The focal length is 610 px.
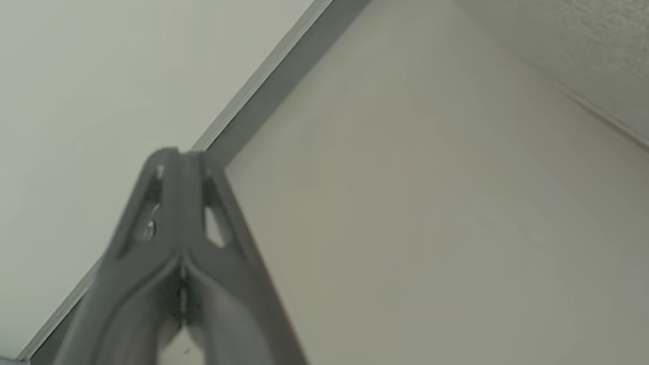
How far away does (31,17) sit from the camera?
22.76 inches

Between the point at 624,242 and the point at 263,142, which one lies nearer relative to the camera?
the point at 624,242

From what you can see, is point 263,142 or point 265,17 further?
point 263,142

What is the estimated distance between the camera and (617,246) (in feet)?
1.69

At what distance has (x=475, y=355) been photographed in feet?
1.81

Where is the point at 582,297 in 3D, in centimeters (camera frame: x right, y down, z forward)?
(18.3, 8.2, 51.7)

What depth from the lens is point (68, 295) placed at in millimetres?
848

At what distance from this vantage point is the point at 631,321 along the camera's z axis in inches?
19.39

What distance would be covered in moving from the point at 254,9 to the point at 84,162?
0.929 feet

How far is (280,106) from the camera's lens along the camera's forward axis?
0.82 meters

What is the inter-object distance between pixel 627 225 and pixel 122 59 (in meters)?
0.49

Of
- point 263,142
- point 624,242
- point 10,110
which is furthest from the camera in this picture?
point 263,142

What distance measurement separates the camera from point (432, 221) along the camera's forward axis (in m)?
0.62

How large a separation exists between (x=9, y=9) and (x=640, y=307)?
1.954ft

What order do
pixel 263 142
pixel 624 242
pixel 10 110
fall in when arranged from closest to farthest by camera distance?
pixel 624 242, pixel 10 110, pixel 263 142

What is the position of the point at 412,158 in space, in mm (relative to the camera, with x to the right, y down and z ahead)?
(85, -26, 659)

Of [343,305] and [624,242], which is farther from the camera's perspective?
[343,305]

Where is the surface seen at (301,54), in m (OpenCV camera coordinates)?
(-0.029, -0.173, 0.832)

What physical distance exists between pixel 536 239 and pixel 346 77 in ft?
1.00

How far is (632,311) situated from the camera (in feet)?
1.62

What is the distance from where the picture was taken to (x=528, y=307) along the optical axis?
538 millimetres

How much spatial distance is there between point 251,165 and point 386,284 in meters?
0.27

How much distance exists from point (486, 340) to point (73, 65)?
1.578 feet
